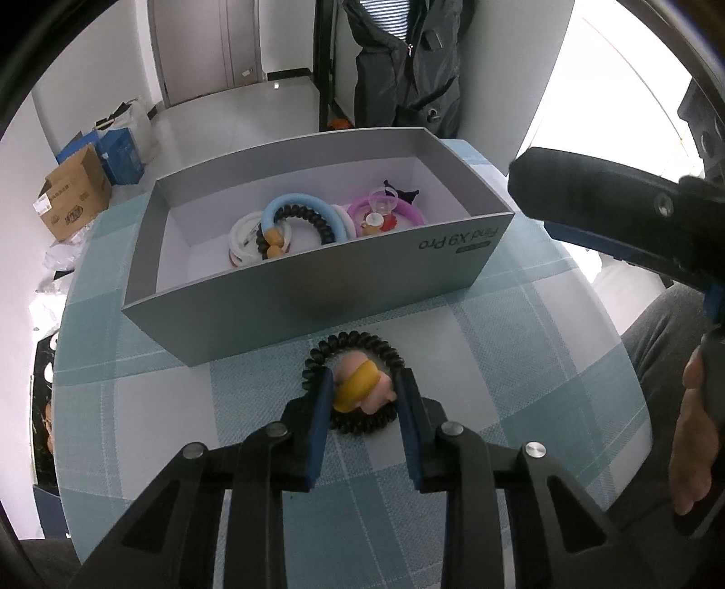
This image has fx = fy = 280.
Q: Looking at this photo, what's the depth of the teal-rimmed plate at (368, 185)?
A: I don't see the teal-rimmed plate anywhere in the frame.
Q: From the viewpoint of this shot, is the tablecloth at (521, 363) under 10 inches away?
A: Yes.
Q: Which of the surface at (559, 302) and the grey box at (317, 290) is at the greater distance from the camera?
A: The surface at (559, 302).
